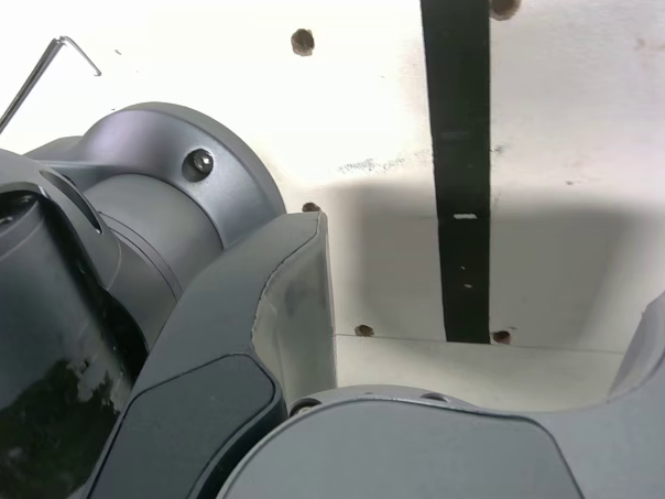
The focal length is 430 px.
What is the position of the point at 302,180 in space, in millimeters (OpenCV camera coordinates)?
(-13, -29, 178)

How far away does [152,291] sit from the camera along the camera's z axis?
139 millimetres

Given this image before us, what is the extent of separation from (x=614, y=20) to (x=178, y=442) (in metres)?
0.152

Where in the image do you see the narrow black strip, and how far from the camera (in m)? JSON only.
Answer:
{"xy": [459, 156], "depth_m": 0.157}

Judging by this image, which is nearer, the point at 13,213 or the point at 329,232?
the point at 13,213

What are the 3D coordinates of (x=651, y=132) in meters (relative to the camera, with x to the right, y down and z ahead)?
(0.100, -0.037, 0.137)

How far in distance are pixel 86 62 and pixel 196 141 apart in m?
0.060

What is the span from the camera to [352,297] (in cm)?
20.7

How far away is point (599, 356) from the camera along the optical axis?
18.9 cm

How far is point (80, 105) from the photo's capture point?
0.609 feet

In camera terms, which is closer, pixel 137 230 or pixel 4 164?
pixel 4 164

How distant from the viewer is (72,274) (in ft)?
0.360

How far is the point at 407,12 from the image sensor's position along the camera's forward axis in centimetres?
13.5

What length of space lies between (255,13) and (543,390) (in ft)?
0.677

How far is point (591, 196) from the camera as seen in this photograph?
15.3cm

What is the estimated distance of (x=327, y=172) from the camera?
6.83 inches

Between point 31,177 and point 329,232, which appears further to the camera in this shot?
point 329,232

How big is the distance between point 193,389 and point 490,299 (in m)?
0.150
